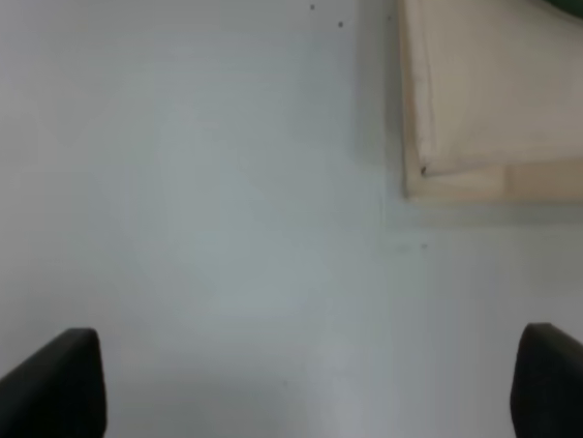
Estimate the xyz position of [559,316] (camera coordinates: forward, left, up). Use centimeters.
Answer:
(37.6, -15.9, -5.8)

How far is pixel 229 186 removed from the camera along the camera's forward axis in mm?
397

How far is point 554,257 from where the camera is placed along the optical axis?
1.253 feet

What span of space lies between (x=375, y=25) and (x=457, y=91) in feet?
0.334

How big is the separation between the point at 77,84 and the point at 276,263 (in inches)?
6.96

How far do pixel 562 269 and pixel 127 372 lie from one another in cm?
26.9

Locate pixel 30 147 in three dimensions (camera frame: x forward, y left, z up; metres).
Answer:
(0.407, 0.168, 0.046)

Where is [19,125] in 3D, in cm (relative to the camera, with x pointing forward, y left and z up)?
(41.0, 17.7, 6.0)

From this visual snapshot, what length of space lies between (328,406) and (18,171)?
244 millimetres

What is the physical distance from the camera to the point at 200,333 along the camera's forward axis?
38.2 cm

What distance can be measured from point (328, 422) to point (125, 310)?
140 millimetres

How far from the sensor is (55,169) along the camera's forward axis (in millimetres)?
404

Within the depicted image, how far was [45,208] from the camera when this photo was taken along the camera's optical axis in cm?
40.0

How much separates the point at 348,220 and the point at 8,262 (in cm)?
21.4

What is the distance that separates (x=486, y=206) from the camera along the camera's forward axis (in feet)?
1.274

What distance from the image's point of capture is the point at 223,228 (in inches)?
15.46

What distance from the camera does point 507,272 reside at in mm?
381

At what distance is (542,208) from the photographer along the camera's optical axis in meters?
0.387
